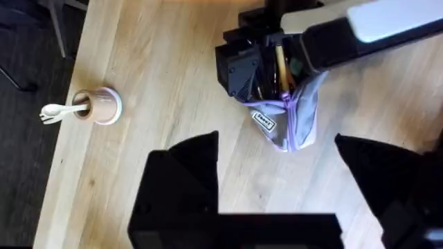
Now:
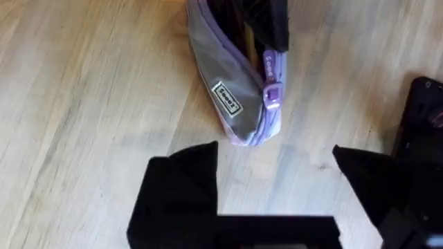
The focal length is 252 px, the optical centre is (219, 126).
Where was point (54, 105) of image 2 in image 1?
[164, 122]
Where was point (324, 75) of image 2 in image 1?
[358, 94]
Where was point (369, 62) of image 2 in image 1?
[407, 80]
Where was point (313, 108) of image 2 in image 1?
[347, 123]
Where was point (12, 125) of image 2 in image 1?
[144, 134]
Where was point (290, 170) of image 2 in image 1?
[324, 172]
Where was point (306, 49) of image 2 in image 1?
[342, 73]
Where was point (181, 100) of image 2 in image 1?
[240, 118]
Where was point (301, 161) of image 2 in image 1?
[334, 166]
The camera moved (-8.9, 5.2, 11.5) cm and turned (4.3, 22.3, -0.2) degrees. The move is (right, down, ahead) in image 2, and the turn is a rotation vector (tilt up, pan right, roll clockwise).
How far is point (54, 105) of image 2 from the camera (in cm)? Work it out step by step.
Match in image 1: (164, 122)
Lens distortion: small
Corrected for the turn = (164, 122) rotated by (-4.3, -22.3, 0.2) degrees = (45, 142)
Parallax in y = 142 − 105 = 37 px
Pixels from centre = 142 − 126 = 16 px
Depth = (focal length × move down − pixels from centre × move ahead) / parallax = (252 × 5.2 − 16 × 11.5) / 37 = (1310.4 − 184) / 37 = 1126.4 / 37 = 30.4 cm
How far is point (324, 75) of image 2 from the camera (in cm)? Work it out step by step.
Match in image 1: (358, 94)
Lens distortion: small
Corrected for the turn = (358, 94) rotated by (-4.3, -22.3, 0.2) degrees = (248, 116)
Parallax in x = 248 − 324 = -76 px
Pixels from centre = 248 − 219 = 29 px
Depth = (focal length × move right − pixels from centre × move ahead) / parallax = (252 × (-8.9) − 29 × 11.5) / (-76) = (-2242.8 − 333.5) / (-76) = -2576.3 / (-76) = 33.9 cm
